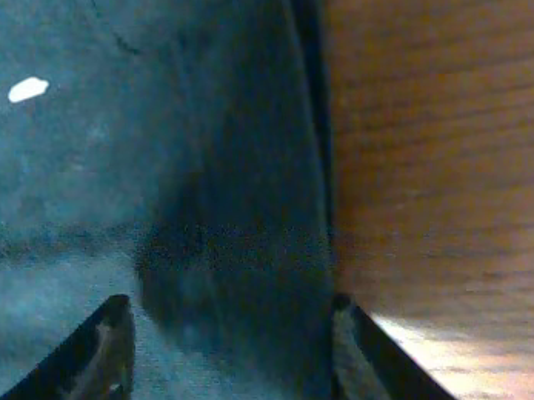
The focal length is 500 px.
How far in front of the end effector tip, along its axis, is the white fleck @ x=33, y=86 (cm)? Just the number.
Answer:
2.6
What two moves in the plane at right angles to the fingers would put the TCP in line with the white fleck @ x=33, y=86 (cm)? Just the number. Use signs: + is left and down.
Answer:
4.0, -4.1
